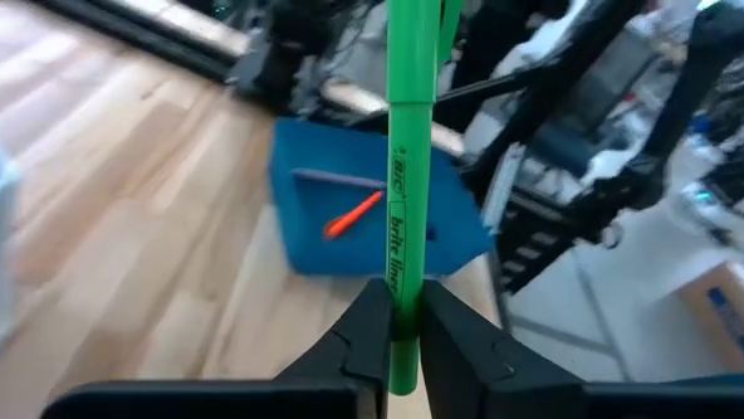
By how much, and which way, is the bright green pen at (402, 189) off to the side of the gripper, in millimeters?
Left 3 mm.
